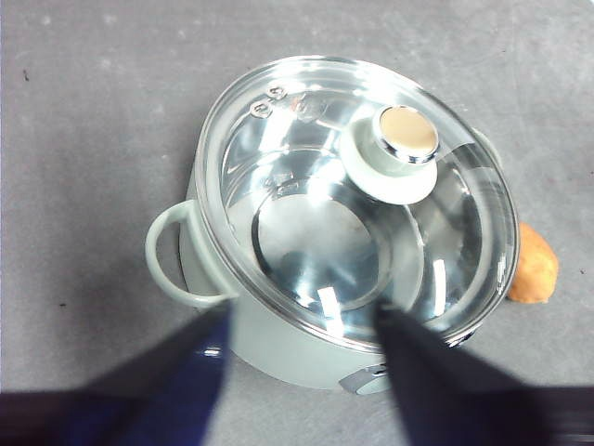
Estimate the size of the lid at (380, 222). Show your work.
Physical span ≈ 23.7 cm
Opposite edges: (217, 102), (493, 306)
Apparent span = √((493 - 217)² + (306 - 102)²) = 343 px
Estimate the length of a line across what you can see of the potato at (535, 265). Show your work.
Physical span ≈ 7.0 cm
Opposite edges: (529, 302), (541, 237)
Apparent span = √((541 - 529)² + (302 - 237)²) = 66 px
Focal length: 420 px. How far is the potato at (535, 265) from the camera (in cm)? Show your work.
Depth = focal length × physical span / apparent span = 420 × 7.0 / 66 = 44.5 cm
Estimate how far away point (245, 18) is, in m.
0.550
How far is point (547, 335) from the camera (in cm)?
44.9
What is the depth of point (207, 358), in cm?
10.3
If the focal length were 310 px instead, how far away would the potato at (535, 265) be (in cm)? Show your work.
Depth = focal length × physical span / apparent span = 310 × 7.0 / 66 = 32.9 cm
